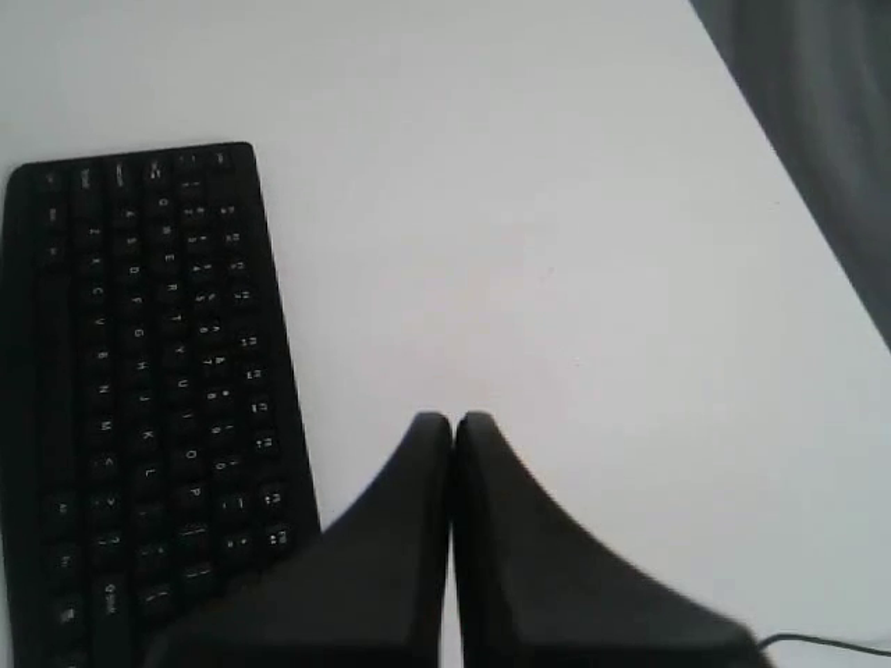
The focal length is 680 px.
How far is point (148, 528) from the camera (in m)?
0.328
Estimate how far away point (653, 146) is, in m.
0.524
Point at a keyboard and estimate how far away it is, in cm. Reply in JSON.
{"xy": [156, 483], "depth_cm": 33.7}
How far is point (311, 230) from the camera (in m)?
0.436
